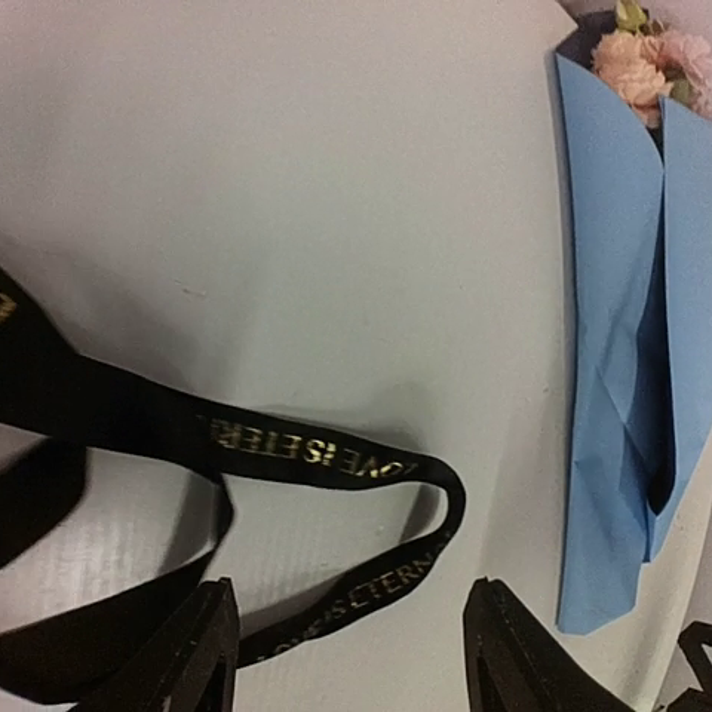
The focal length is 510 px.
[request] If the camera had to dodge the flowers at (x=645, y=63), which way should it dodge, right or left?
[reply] left
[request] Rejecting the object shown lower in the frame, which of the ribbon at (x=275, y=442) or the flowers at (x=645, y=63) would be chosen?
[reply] the flowers
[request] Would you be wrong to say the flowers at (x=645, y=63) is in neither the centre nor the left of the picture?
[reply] no
